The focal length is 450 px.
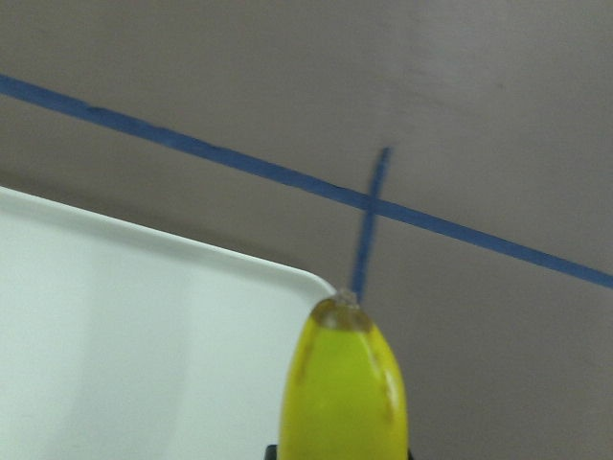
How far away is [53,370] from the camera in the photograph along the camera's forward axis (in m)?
0.229

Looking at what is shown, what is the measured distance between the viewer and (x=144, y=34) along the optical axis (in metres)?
0.248

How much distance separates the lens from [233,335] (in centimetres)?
25.4

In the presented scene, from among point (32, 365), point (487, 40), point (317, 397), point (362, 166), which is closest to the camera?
point (317, 397)

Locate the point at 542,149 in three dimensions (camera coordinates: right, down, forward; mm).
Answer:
(171, -61, 322)

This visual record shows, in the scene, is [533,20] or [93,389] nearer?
[93,389]

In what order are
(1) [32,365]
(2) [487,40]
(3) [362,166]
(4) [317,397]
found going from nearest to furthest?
1. (4) [317,397]
2. (1) [32,365]
3. (3) [362,166]
4. (2) [487,40]

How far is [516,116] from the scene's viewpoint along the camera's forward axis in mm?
317

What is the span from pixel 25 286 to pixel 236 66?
16.5 cm

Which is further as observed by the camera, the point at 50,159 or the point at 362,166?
the point at 362,166

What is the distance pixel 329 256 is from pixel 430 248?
7.0 centimetres

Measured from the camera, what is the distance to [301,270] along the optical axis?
25.7 centimetres

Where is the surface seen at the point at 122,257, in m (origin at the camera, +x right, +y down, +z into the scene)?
(-0.099, 0.013, 0.239)

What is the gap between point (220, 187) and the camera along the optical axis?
0.257 m

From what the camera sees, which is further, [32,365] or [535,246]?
[535,246]

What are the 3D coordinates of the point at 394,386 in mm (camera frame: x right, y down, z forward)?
(25, 44, 128)

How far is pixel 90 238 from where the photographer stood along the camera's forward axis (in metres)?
0.235

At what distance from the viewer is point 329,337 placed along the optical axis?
0.129 m

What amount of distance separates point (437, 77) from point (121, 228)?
0.221 m

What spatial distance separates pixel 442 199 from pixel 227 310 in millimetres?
157

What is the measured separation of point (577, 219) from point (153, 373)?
0.309 meters

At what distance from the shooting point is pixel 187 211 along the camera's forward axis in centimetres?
25.1

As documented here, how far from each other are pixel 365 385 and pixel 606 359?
299 millimetres
